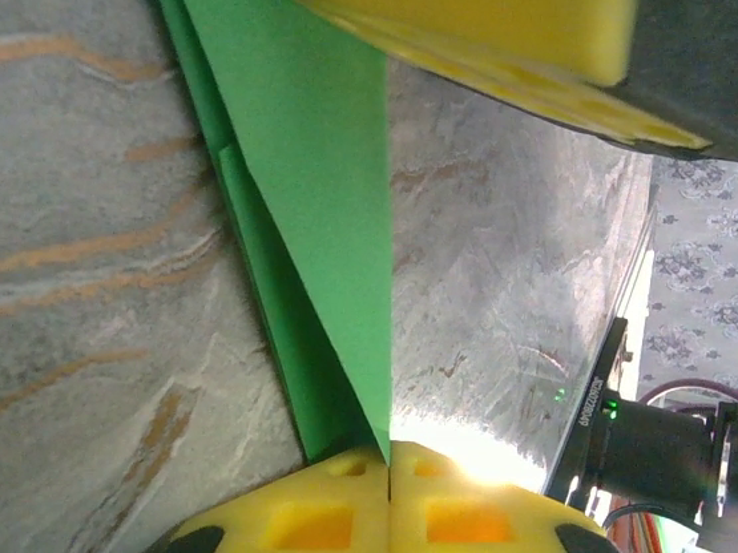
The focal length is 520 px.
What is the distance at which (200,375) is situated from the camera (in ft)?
0.215

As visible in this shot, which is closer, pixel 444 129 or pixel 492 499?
pixel 492 499

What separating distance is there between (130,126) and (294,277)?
0.097ft

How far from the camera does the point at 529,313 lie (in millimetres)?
188

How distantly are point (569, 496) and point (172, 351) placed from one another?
1.009 ft

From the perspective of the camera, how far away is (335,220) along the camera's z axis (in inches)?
3.06

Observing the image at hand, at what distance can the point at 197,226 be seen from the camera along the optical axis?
6.2cm

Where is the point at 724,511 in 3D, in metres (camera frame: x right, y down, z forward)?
(0.190, 0.126, 0.273)

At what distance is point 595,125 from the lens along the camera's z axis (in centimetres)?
7.9

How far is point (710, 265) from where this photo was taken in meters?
0.559

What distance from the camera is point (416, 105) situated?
0.099m

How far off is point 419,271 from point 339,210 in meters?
0.037

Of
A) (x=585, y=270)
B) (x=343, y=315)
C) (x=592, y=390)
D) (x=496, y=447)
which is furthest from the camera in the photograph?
(x=592, y=390)

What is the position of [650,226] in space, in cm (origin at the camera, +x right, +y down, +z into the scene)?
(28.3, -5.0, 51.5)

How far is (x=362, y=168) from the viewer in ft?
0.269

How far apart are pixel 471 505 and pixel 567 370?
0.219 metres

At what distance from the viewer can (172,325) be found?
6.1cm

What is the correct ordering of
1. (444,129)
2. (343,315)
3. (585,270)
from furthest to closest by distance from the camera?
(585,270) → (444,129) → (343,315)

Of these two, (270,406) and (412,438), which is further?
(412,438)

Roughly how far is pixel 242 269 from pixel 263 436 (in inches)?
1.04

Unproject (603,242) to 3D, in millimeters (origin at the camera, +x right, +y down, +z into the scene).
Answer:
(135, -20, 297)

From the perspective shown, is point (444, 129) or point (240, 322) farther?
point (444, 129)
